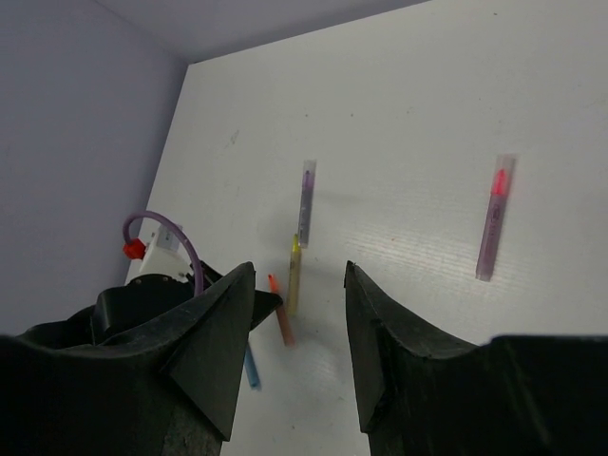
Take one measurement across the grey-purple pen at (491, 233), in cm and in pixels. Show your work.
Actual size ~ 12.1 cm
Edge pixels: (482, 279), (507, 155)
Size in the image = sqrt((507 - 482)**2 + (279 - 155)**2) = 126 px
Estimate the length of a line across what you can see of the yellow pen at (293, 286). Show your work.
Actual size ~ 10.2 cm
Edge pixels: (291, 315), (298, 237)
Size in the image = sqrt((298 - 291)**2 + (315 - 237)**2) = 78 px
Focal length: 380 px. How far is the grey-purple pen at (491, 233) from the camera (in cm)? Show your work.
Distance = focal length * actual size / size in the image = 380 * 12.1 / 126 = 36.5 cm
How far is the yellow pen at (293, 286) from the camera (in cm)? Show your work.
Distance = focal length * actual size / size in the image = 380 * 10.2 / 78 = 49.7 cm
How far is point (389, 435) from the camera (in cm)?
7.2
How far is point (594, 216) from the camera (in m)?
0.304
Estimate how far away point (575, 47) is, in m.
0.340
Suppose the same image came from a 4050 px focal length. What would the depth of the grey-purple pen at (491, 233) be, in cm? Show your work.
Distance = focal length * actual size / size in the image = 4050 * 12.1 / 126 = 388.9 cm
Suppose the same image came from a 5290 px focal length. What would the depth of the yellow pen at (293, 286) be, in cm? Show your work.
Distance = focal length * actual size / size in the image = 5290 * 10.2 / 78 = 691.8 cm
